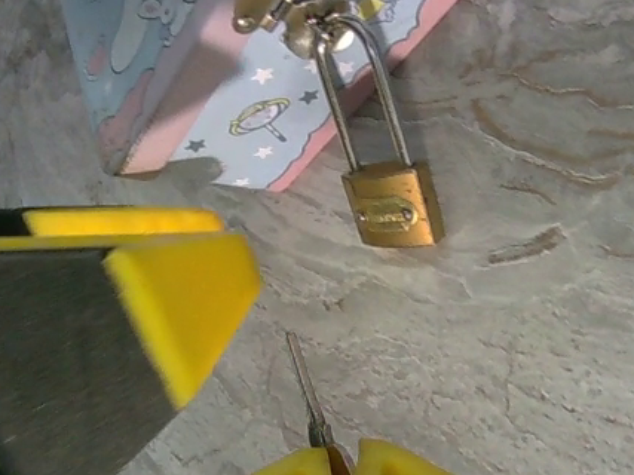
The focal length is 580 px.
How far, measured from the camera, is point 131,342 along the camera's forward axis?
112 mm

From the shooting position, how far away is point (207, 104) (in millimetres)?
188

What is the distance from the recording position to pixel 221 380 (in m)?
0.276

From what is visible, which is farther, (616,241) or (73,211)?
(73,211)

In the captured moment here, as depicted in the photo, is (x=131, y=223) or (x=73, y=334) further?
(x=131, y=223)

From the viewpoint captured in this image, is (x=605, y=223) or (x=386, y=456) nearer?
(x=386, y=456)

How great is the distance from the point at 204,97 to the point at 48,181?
0.341 meters

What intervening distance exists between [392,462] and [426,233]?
10.5 centimetres

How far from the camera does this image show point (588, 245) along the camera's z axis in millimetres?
153

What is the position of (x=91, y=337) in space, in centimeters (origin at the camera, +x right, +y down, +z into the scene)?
(-4.2, 1.9, 10.9)

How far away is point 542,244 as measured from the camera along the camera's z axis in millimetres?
162

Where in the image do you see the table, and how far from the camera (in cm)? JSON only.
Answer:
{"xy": [628, 273], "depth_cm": 14.5}

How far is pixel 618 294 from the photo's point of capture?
0.480ft

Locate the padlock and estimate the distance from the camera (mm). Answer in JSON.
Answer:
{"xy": [392, 207], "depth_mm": 181}

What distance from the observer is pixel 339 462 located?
0.084 meters

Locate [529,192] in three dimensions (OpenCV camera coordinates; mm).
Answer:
(61, -13, 166)

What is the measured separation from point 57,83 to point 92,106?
29.1cm

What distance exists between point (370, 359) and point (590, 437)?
0.262 ft

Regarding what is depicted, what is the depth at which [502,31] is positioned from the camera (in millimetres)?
177

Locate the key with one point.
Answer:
(303, 385)
